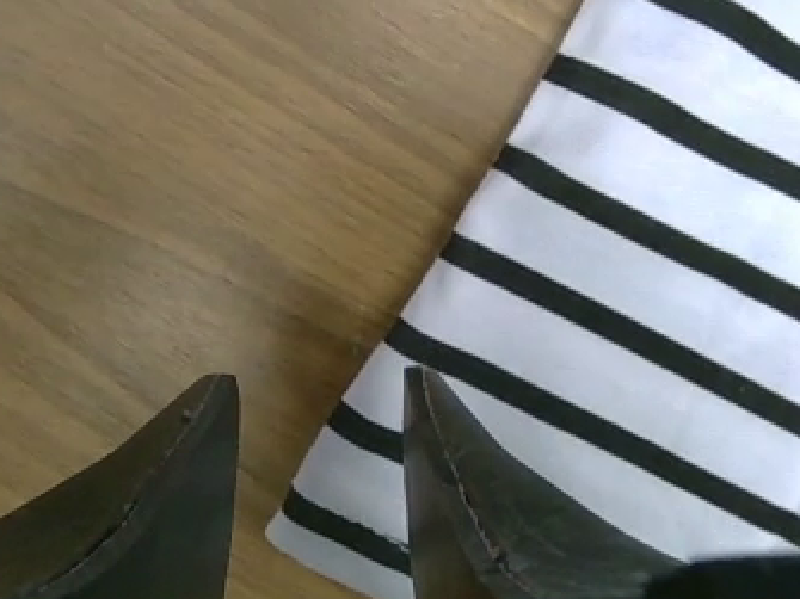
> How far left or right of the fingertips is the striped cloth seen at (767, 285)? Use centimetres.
right: 8.1 centimetres
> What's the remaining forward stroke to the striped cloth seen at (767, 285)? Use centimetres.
2.7 centimetres
